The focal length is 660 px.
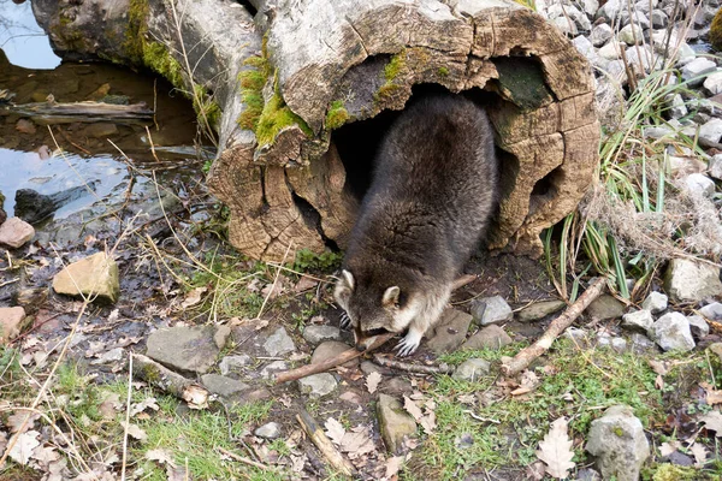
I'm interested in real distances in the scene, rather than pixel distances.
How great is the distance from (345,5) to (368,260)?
161 cm

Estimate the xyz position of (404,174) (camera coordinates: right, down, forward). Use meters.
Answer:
(0.31, -0.46, 4.63)

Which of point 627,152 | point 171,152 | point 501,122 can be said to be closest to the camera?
point 501,122

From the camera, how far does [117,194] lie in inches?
242

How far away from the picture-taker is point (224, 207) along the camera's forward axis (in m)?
5.55

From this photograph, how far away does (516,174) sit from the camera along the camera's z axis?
15.3ft

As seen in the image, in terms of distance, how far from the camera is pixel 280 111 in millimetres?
3943

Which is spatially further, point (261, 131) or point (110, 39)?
point (110, 39)

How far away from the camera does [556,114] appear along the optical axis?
4293mm

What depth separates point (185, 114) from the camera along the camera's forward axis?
23.7 feet

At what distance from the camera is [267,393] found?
4078mm

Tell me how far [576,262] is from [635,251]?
1.40ft

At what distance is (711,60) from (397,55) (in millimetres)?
4648

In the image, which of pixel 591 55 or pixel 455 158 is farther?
pixel 591 55

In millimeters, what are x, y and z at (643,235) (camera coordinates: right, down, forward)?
(2039, -39, 4785)

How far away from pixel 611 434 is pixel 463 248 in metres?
1.65

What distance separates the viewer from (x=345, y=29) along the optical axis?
3.67 metres

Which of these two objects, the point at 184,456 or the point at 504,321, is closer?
the point at 184,456

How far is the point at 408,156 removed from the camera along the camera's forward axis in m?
4.67

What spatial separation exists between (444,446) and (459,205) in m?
1.65

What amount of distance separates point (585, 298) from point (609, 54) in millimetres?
3617

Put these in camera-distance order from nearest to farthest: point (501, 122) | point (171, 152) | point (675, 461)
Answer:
point (675, 461) → point (501, 122) → point (171, 152)

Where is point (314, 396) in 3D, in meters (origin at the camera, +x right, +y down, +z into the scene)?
(-0.29, 0.96, 4.09)
